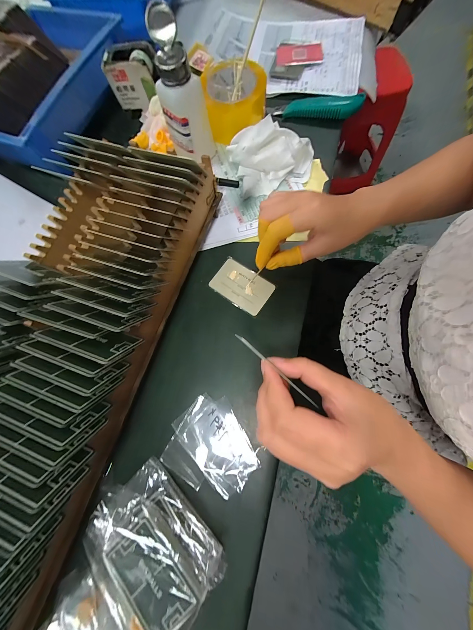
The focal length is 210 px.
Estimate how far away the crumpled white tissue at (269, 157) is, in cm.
32.0
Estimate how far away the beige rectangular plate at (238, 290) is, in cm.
30.4
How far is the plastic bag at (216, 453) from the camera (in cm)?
24.9
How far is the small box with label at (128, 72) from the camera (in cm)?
36.2
